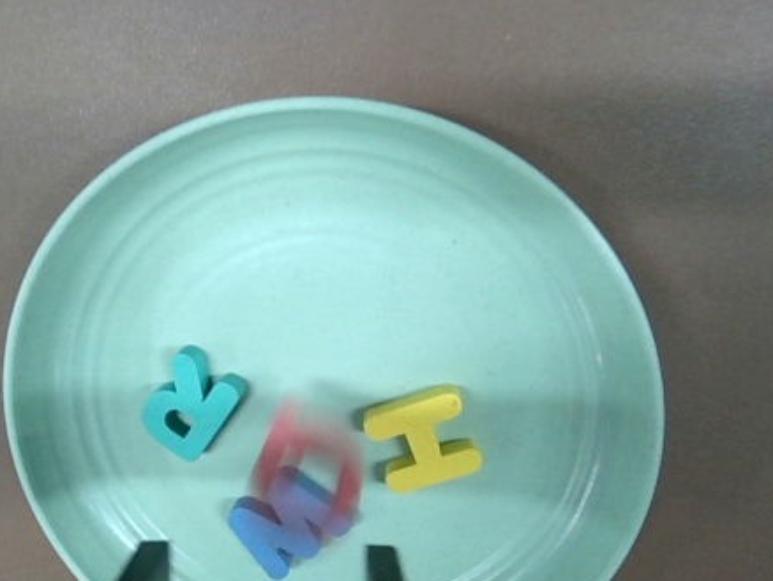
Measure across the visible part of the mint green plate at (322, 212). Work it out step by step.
Physical size: about 19.7 cm
Edges: (19, 481), (642, 309)
Size in pixels = sqrt((642 - 19)^2 + (481 - 309)^2) = 646 px
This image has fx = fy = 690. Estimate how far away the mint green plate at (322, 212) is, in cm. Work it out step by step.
Depth = focal length * physical size / size in pixels = 690 * 19.7 / 646 = 21.0 cm
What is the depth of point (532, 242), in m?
0.191
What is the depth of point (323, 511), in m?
0.234
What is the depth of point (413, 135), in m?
0.181
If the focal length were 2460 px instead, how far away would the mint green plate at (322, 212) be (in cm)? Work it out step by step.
Depth = focal length * physical size / size in pixels = 2460 * 19.7 / 646 = 75.0 cm
